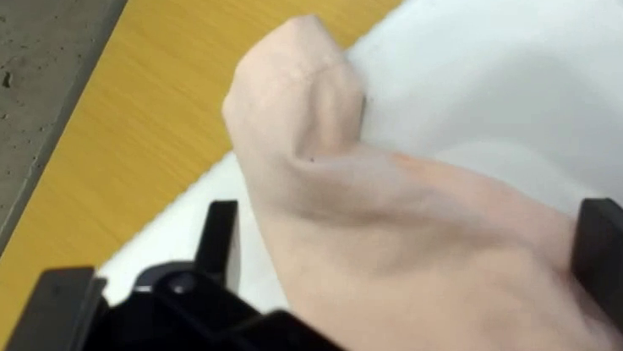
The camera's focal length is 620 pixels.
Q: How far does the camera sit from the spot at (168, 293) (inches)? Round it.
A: 4
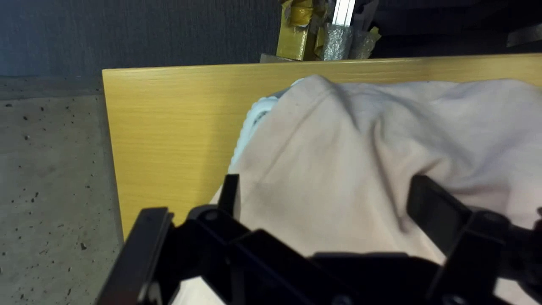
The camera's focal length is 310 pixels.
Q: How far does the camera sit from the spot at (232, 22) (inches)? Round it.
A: 43
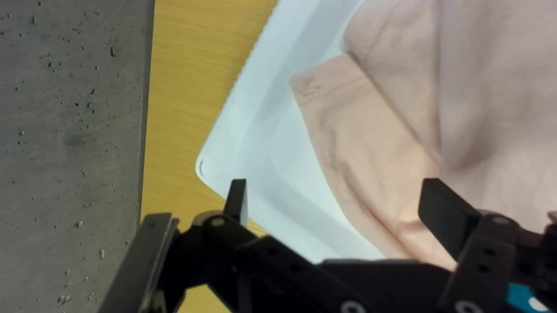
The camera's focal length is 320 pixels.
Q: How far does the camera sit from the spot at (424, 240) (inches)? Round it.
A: 8
